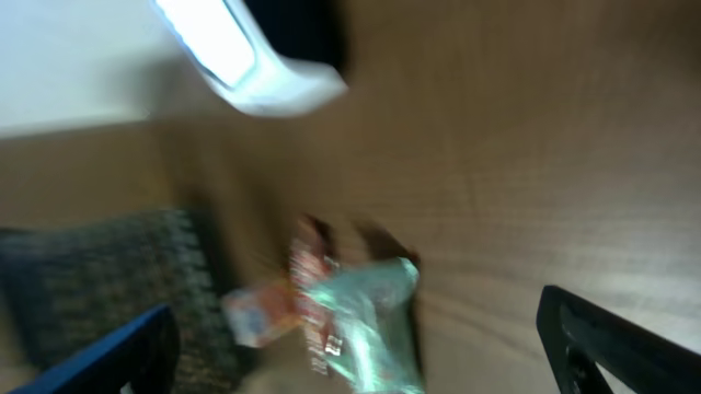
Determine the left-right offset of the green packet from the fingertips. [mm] right: 12 millimetres
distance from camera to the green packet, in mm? 243 millimetres
